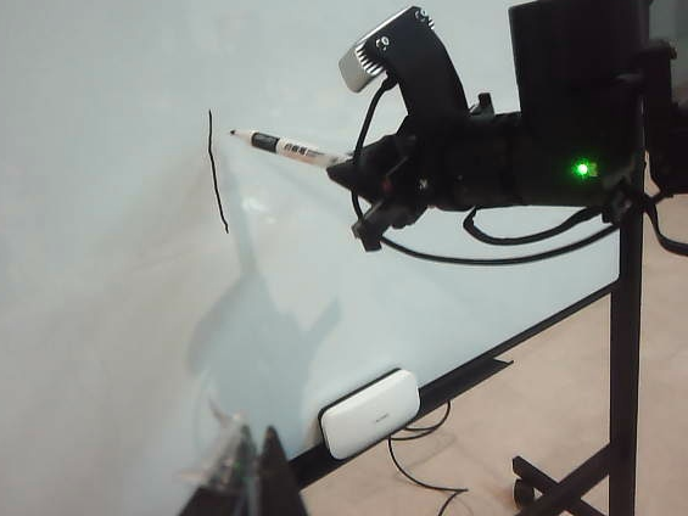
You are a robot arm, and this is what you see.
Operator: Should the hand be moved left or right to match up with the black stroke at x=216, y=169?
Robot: The side of the gripper that the black stroke at x=216, y=169 is on is the left.
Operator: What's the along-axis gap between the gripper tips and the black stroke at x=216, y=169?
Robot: The fingertips would come level with the black stroke at x=216, y=169 after a forward move of 41.3 cm.
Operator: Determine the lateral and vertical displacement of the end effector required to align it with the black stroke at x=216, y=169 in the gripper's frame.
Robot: The sideways and vertical offset from the gripper's axis to the black stroke at x=216, y=169 is 8.2 cm left and 12.6 cm down.
